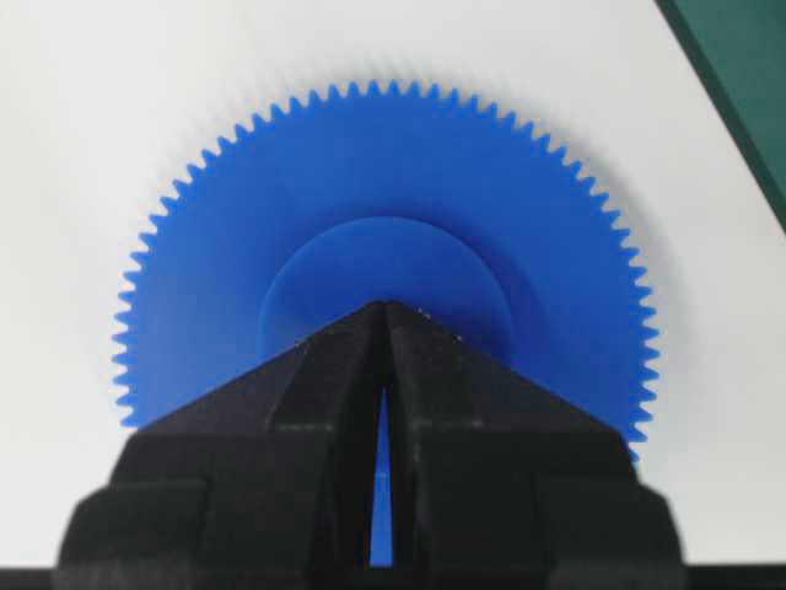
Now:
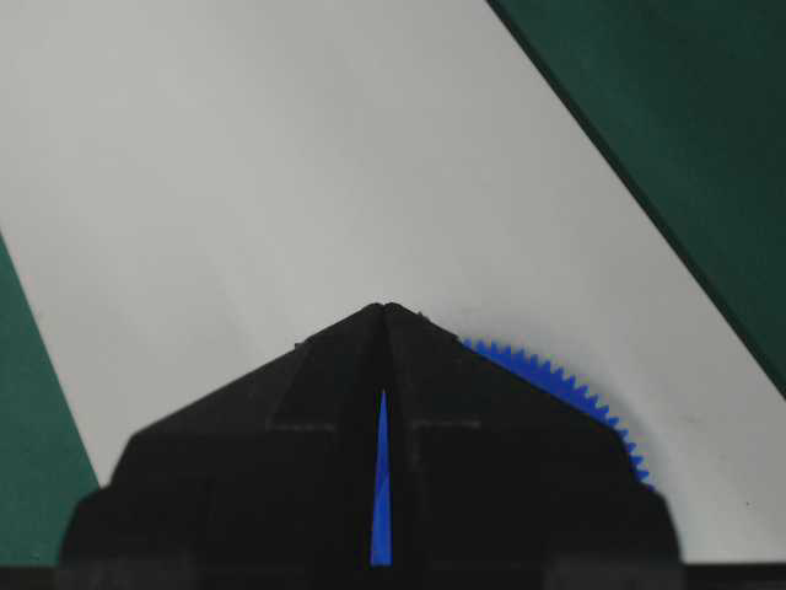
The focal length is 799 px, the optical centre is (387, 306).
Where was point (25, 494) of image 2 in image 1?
out of view
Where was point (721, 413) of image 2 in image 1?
out of view
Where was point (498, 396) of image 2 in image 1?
on the gripper
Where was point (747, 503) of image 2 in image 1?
out of view
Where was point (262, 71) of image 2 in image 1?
out of view
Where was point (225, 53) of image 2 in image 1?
out of view
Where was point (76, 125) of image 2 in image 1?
out of view
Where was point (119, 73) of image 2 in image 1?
out of view
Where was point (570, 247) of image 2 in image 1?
[671, 276]
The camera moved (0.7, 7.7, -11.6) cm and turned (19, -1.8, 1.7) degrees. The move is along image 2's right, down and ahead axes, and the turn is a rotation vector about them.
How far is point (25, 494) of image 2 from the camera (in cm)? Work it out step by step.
In image 1: out of view, so can't triangulate
Depth by eye ≈ 29.3 cm
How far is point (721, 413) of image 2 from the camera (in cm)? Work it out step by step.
In image 1: out of view, so can't triangulate
Depth by eye ≈ 27.7 cm
